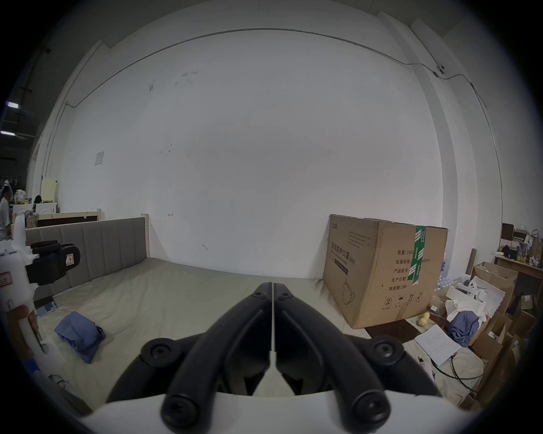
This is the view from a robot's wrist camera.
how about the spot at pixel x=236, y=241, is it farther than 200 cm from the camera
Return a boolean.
False
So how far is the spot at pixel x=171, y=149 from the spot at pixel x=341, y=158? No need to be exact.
Approximately 140 cm.
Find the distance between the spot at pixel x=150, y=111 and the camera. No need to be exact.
Approximately 111 cm.
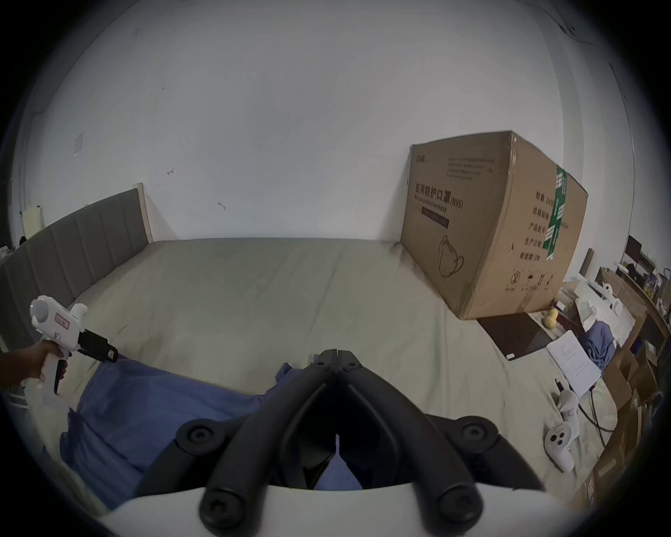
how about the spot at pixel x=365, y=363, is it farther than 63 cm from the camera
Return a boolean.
False
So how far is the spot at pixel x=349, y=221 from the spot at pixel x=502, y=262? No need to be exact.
Approximately 71 cm.
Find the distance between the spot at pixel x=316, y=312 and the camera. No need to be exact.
Approximately 47 cm.
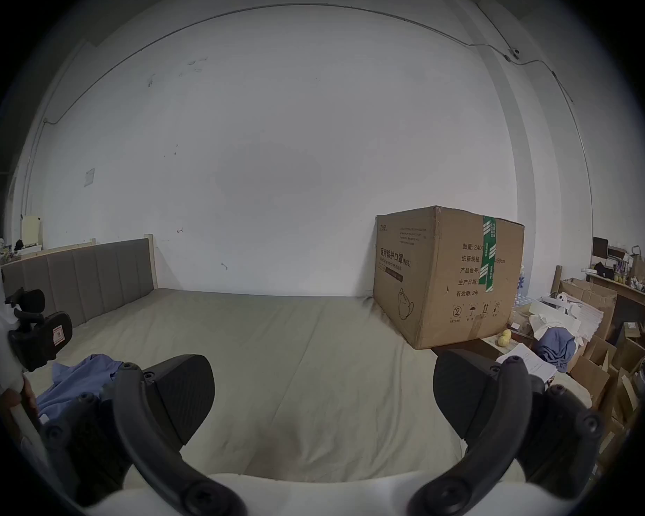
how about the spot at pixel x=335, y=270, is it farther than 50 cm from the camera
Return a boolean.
True
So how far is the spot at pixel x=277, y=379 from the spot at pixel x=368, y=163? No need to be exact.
Approximately 117 cm.
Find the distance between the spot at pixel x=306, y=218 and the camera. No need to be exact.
Approximately 113 cm.
